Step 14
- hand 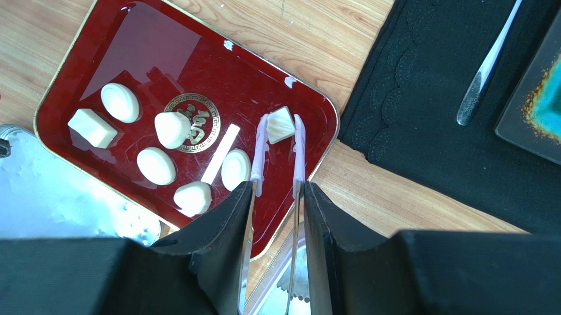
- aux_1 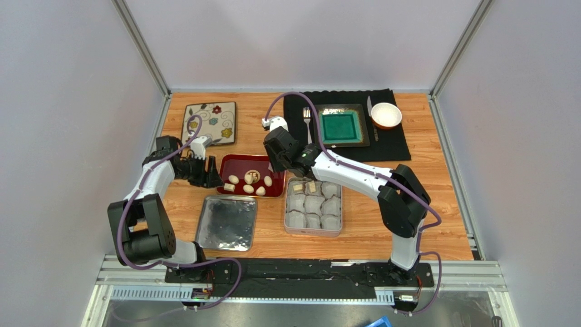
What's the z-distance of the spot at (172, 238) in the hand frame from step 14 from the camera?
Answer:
7.7 centimeters.
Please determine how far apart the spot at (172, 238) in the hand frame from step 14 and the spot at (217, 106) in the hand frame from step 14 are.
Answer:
19.6 centimeters.
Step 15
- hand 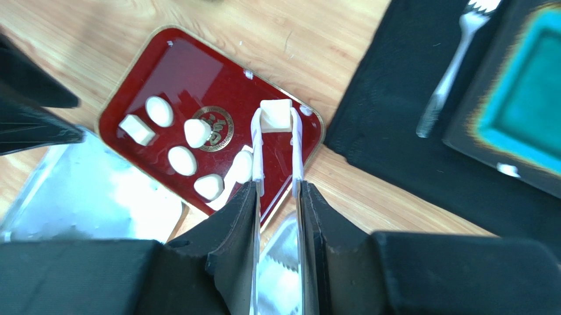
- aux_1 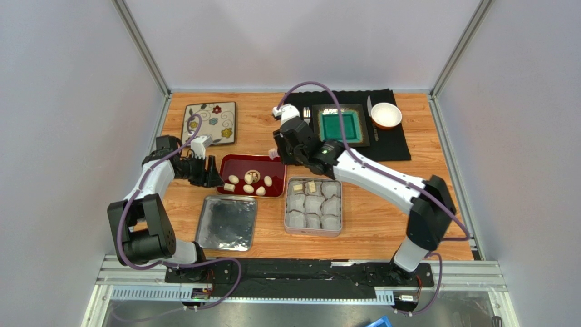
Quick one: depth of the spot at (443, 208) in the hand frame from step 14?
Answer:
25.6 centimeters.
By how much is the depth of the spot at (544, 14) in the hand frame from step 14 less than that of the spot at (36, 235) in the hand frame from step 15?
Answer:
11.2 centimeters.
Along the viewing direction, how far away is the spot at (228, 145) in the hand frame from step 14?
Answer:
26.0 centimeters.
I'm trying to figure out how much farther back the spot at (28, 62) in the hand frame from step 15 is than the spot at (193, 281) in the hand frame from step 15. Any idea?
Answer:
19.9 centimeters.
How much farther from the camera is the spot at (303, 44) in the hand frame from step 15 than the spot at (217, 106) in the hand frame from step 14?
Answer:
8.0 centimeters.
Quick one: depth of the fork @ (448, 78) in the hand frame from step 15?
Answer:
31.4 centimeters.
